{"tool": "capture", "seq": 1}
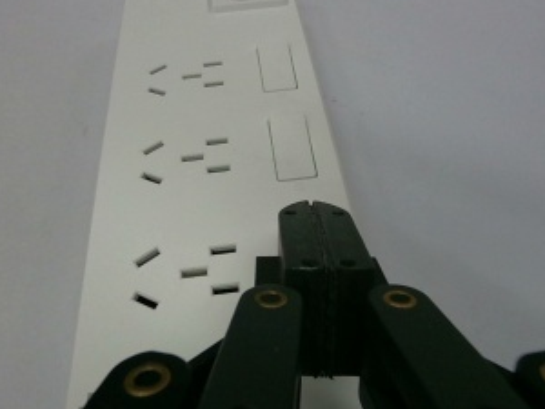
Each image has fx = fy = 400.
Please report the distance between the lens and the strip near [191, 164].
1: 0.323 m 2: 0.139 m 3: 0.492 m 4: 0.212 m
2
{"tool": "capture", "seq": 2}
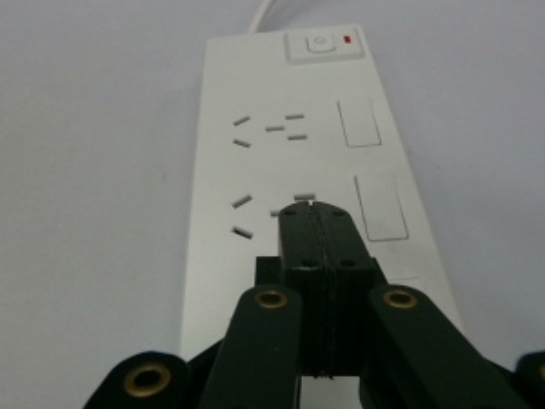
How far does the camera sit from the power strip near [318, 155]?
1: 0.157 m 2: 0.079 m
1
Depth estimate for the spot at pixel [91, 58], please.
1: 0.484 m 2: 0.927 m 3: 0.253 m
3
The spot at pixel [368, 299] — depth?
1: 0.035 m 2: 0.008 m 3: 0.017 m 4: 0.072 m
4
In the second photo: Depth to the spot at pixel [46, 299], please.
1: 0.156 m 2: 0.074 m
1
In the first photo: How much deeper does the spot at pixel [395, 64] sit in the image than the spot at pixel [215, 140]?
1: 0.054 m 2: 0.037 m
1
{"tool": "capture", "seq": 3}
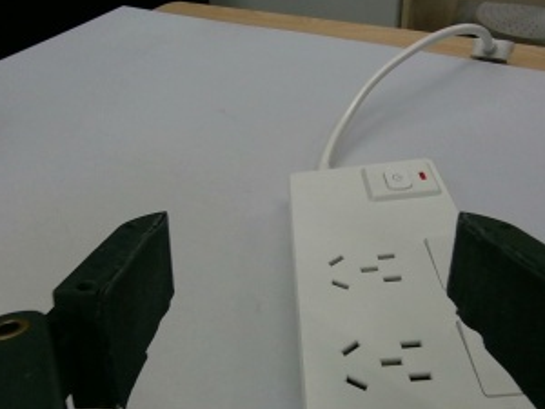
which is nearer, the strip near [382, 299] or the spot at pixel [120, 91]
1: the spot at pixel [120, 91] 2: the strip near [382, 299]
2
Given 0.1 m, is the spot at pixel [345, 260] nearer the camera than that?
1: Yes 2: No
2
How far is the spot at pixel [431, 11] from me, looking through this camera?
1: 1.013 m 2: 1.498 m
2
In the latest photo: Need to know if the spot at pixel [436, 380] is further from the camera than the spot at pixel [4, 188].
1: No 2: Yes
1
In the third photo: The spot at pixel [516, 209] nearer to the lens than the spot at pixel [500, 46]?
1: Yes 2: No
1
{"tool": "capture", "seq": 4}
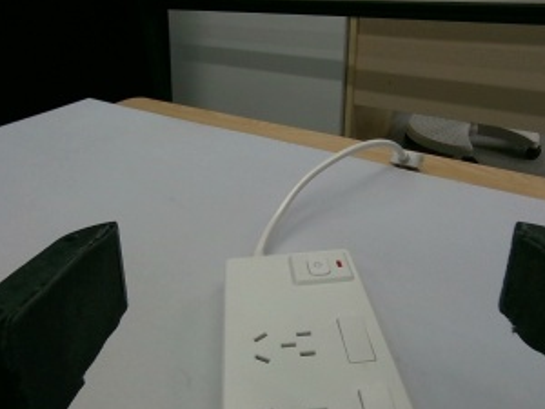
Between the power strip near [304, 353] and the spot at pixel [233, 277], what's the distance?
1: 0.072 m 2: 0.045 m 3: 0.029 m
1
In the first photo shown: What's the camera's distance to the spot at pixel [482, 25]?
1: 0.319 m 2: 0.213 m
2
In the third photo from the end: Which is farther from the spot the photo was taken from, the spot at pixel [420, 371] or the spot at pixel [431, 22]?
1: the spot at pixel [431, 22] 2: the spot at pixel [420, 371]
1
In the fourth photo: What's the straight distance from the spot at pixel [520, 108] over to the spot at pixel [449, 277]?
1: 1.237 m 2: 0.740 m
1
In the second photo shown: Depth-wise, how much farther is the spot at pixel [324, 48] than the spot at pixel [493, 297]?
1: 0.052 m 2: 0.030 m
1
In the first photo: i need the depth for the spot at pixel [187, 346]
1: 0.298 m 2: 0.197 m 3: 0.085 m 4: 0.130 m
3
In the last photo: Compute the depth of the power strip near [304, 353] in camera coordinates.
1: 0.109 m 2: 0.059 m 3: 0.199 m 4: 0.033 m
3
